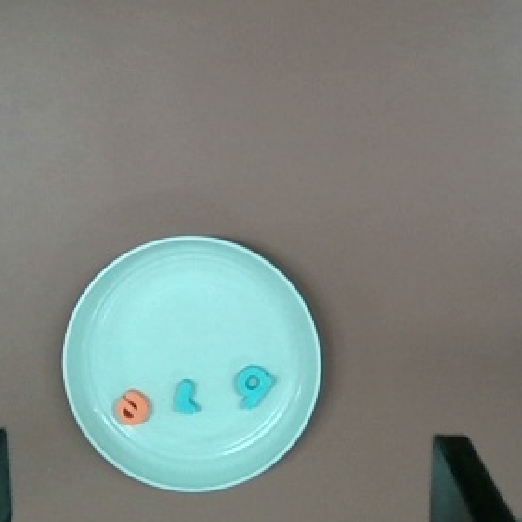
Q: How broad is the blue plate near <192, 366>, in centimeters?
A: It's about 20 centimeters across.
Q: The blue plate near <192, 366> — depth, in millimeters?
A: It's 572 millimeters away.
